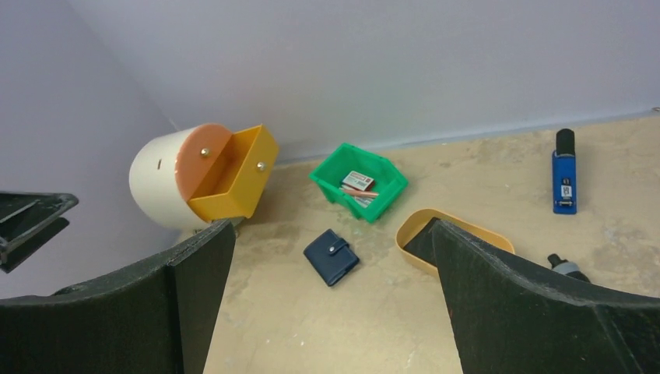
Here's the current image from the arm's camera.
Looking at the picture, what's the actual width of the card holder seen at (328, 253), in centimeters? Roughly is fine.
The card holder seen at (328, 253) has a width of 8 cm.
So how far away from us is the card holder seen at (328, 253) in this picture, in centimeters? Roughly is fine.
From where the picture was taken, the card holder seen at (328, 253) is about 66 cm away.
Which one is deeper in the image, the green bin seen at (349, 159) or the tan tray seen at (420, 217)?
Measured from the camera, the farther of the tan tray seen at (420, 217) and the green bin seen at (349, 159) is the green bin.
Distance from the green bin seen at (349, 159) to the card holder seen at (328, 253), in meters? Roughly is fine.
Measured in 3D, the distance from the card holder seen at (328, 253) to the green bin seen at (349, 159) is 0.23 m.
